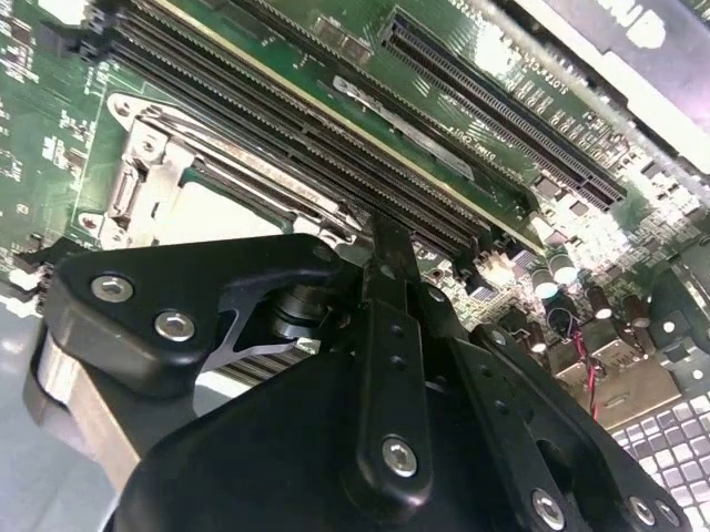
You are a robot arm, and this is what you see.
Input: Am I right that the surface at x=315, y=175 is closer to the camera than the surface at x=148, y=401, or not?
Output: No
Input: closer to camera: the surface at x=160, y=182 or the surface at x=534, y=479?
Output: surface at x=534, y=479
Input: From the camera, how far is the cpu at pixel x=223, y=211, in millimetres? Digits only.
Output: 158
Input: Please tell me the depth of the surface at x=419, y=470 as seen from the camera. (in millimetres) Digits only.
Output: 62
